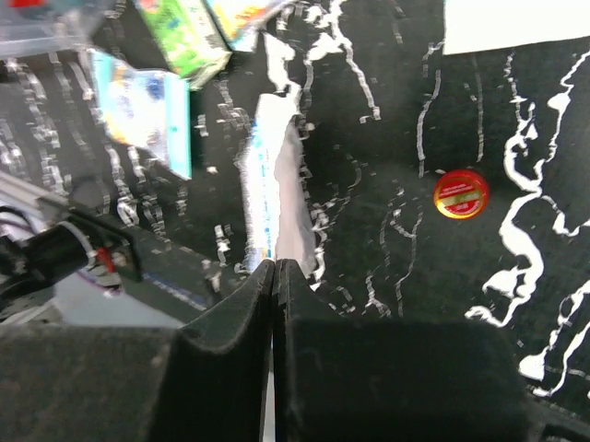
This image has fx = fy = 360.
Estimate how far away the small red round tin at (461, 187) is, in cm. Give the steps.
Actual size ~ 2.6 cm
Opposite edges: (461, 169), (461, 219)
Size in pixels = 219 - 169 = 50 px
Depth = focal length * actual size / size in pixels = 360 * 2.6 / 50 = 18.7 cm
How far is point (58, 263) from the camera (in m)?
0.413
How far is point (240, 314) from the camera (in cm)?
8.6
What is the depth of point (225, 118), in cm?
25.0
